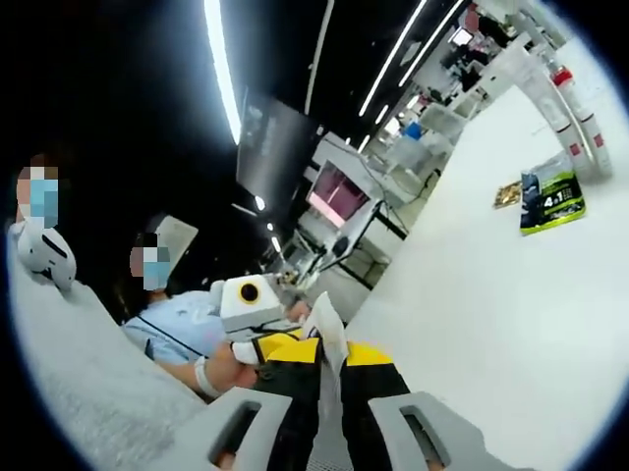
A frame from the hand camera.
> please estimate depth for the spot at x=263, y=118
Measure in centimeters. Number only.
63.1
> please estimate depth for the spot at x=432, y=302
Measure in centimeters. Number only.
30.4
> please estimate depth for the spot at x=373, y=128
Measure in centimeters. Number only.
486.9
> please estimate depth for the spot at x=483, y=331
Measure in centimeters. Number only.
17.5
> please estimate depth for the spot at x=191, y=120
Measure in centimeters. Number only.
158.3
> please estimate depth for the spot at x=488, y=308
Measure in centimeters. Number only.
18.8
